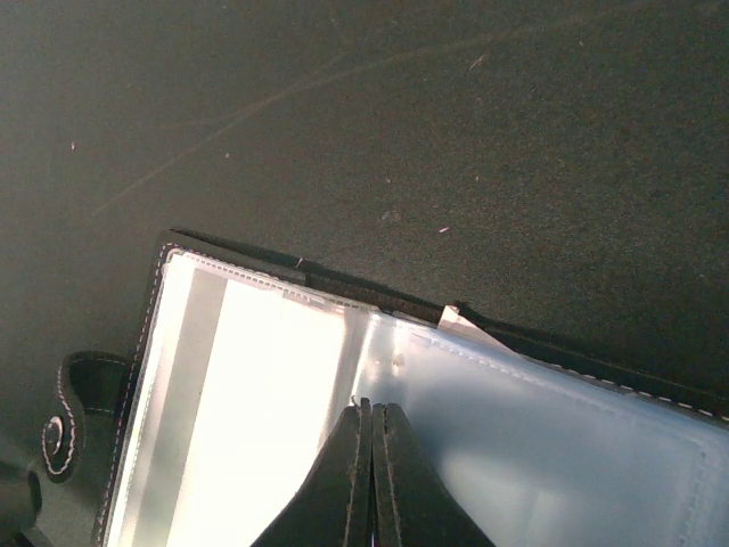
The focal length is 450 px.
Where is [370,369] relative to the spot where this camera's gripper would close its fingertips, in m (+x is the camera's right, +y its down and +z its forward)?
(0.000, -0.013, 0.002)

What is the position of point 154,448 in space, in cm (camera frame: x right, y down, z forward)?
(-5.7, 4.8, 12.3)

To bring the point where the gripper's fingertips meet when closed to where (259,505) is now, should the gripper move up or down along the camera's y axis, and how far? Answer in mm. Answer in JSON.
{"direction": "down", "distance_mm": 22}

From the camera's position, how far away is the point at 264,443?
0.11m

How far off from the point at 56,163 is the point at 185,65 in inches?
2.79

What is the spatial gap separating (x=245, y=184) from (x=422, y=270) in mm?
56

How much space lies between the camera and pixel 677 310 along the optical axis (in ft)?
0.25

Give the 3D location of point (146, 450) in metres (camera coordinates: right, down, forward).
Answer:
(-0.060, 0.049, 0.124)

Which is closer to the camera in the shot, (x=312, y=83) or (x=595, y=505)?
(x=595, y=505)

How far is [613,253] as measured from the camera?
0.267ft

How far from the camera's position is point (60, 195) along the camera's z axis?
0.535ft

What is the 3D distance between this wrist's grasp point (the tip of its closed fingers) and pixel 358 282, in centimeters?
3.3

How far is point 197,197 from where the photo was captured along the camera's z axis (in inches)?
5.15

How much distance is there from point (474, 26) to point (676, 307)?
69 mm

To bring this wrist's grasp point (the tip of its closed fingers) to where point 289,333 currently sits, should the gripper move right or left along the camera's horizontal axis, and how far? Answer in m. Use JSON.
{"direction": "left", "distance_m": 0.019}

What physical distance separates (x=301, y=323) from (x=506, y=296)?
46 millimetres

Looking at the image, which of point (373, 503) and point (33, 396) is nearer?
point (373, 503)

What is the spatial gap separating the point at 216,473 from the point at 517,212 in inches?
3.76

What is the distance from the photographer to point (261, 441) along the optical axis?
107 mm

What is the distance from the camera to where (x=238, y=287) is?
111mm

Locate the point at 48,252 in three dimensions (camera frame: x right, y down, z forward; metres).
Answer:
(-0.117, -0.008, 0.166)

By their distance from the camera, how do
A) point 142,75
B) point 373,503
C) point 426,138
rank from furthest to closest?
point 142,75 → point 426,138 → point 373,503

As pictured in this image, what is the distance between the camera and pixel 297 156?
4.52 inches

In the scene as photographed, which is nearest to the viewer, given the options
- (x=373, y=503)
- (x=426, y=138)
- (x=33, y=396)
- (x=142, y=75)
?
(x=373, y=503)

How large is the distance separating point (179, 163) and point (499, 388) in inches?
4.35

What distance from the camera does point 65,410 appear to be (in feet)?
0.38

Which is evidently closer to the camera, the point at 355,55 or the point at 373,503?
the point at 373,503
